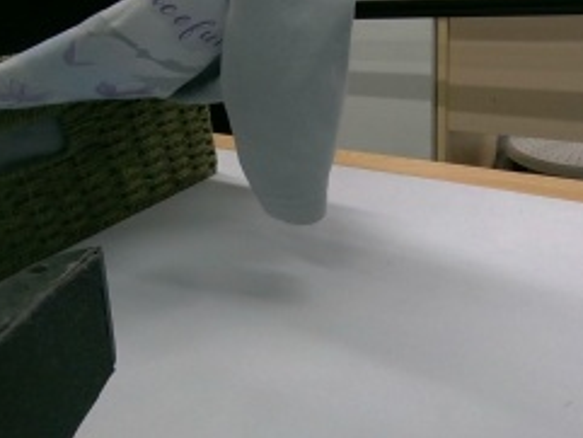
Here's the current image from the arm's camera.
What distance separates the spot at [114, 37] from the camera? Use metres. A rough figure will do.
~0.31 metres
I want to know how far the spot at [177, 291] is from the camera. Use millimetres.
~347 millimetres
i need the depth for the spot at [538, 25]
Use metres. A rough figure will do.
~1.26 metres
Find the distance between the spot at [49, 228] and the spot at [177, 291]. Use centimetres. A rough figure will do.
~13 centimetres
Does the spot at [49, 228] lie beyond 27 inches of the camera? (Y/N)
N
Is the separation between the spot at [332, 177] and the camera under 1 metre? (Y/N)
Y
